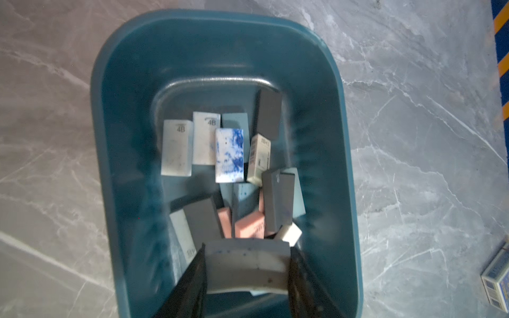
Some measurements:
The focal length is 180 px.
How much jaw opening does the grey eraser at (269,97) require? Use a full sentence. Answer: The grey eraser at (269,97) is roughly 2.3 cm across.
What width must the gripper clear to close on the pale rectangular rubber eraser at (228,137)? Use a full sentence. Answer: From the image, the width of the pale rectangular rubber eraser at (228,137) is estimated at 2.4 cm.
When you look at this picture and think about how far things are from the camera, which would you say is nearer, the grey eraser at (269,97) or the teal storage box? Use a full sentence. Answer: The nearer to the camera, of the grey eraser at (269,97) and the teal storage box, is the teal storage box.
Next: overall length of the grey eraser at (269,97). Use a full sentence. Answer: In real life, the grey eraser at (269,97) is about 4.6 cm long.
